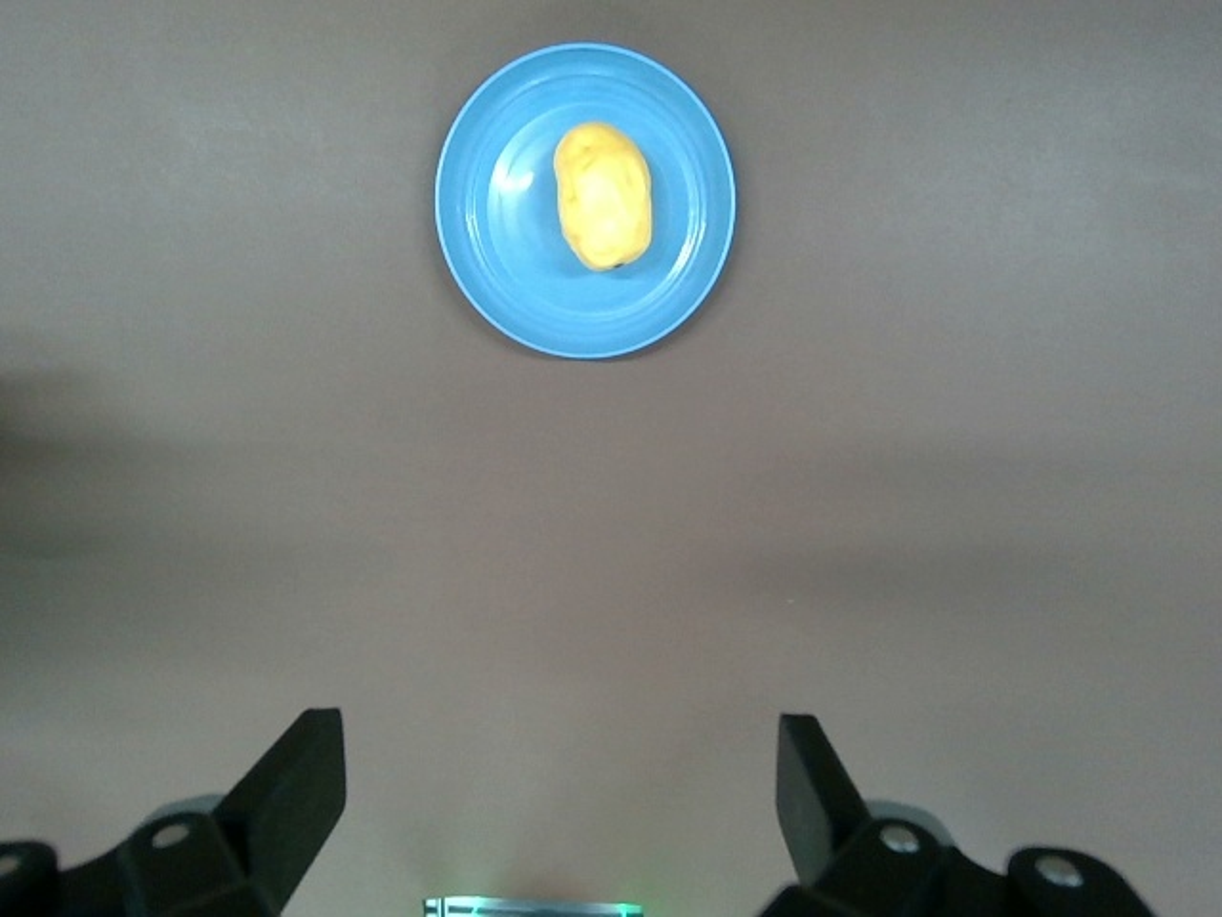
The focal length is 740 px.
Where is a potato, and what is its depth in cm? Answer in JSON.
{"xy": [602, 193], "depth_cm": 46.0}
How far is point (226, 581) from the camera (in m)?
0.577
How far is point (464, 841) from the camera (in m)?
0.635
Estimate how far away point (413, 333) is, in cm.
53.1
